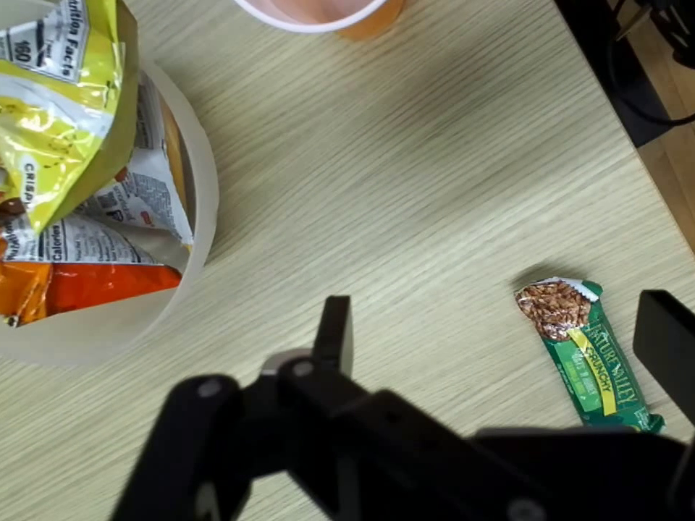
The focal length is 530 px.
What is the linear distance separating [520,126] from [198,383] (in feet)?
0.906

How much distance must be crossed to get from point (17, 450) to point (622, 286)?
0.487 m

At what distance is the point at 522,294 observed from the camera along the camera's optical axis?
0.335m

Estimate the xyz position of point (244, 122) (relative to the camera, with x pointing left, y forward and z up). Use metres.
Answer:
(0.068, 0.358, 0.092)

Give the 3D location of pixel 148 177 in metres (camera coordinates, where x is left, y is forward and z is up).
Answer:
(0.124, 0.342, 0.052)

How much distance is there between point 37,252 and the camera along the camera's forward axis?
0.290 meters

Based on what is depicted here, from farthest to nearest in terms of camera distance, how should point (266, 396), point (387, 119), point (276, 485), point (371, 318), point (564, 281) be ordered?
1. point (276, 485)
2. point (371, 318)
3. point (387, 119)
4. point (564, 281)
5. point (266, 396)

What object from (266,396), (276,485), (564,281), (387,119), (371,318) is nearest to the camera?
(266,396)

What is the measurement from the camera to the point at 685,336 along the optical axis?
12.4cm

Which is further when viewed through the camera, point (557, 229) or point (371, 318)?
point (371, 318)

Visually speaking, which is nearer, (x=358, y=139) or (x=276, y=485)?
(x=358, y=139)

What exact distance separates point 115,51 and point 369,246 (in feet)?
0.613

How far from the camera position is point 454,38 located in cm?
31.9

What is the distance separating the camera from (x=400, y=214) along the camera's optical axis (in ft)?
1.154

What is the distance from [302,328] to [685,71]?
0.904m

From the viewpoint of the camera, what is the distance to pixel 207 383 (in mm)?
111

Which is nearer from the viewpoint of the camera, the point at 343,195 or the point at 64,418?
the point at 343,195

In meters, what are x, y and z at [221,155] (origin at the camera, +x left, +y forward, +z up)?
(0.084, 0.367, 0.072)

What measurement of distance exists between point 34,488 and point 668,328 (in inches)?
20.03

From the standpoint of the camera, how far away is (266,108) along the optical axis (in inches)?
13.90

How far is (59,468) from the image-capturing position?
1.500ft

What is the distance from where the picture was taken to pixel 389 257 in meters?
0.360

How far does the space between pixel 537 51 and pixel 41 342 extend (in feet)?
1.153
